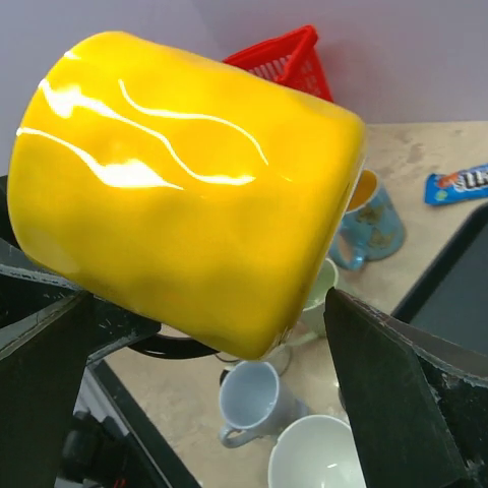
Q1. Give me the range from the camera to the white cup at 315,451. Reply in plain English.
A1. The white cup at 315,451 sits about 0.452 m away.

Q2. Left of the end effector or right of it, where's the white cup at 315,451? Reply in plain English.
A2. right

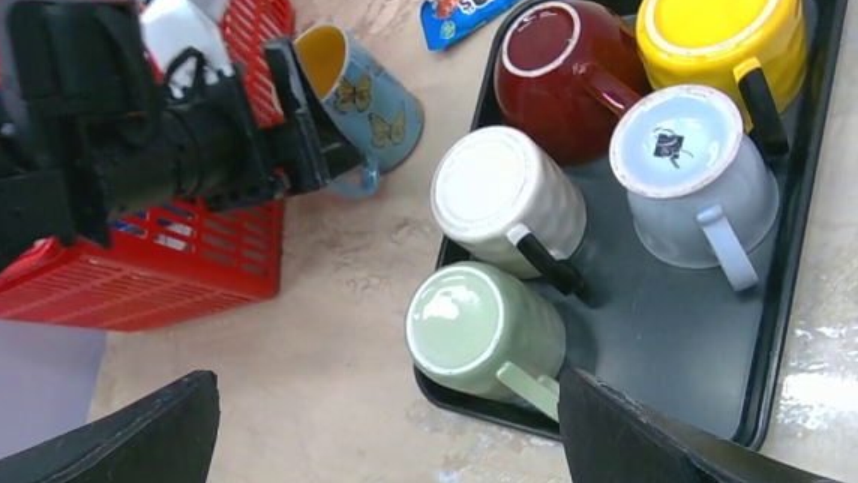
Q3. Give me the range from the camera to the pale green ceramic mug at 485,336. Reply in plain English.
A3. The pale green ceramic mug at 485,336 sits about 0.360 m away.

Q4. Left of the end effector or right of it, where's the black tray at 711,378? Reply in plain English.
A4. right

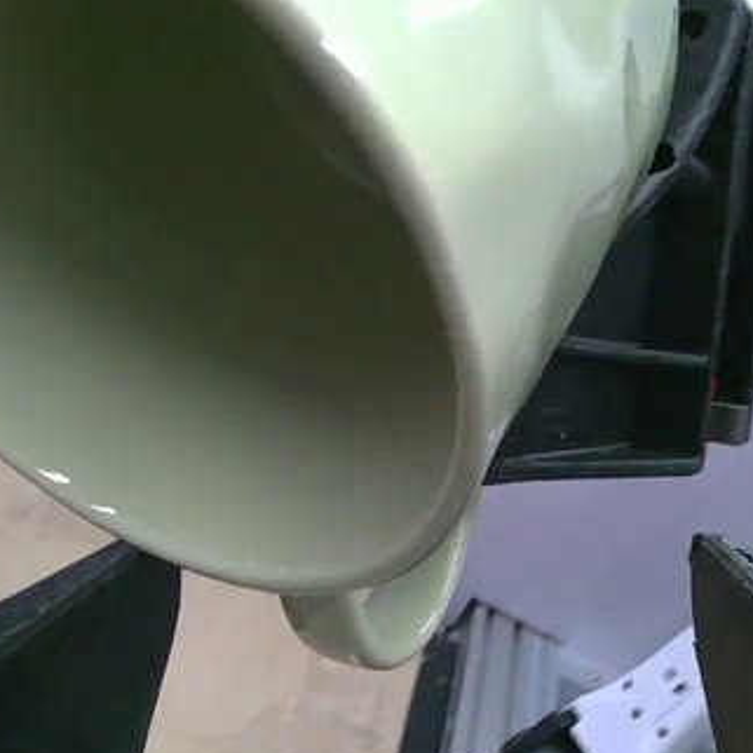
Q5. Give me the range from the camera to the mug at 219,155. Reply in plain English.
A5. The mug sits about 0.137 m away.

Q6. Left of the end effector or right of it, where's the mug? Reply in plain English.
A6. left

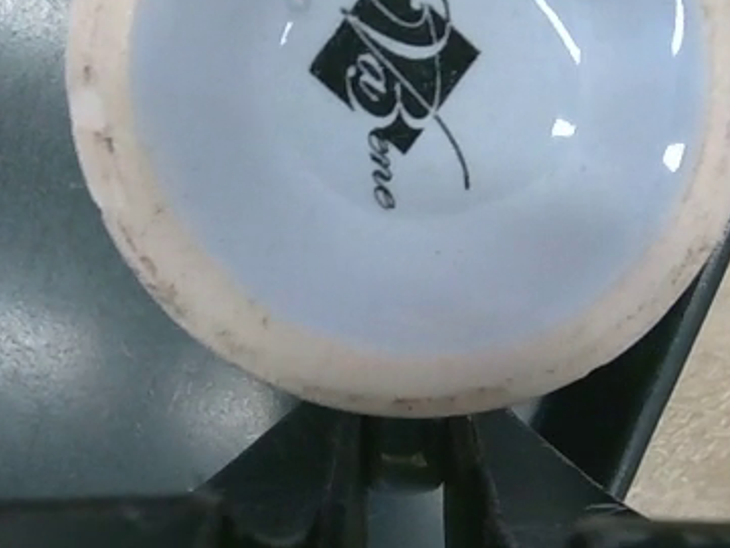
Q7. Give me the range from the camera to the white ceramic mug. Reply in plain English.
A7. The white ceramic mug sits about 0.080 m away.

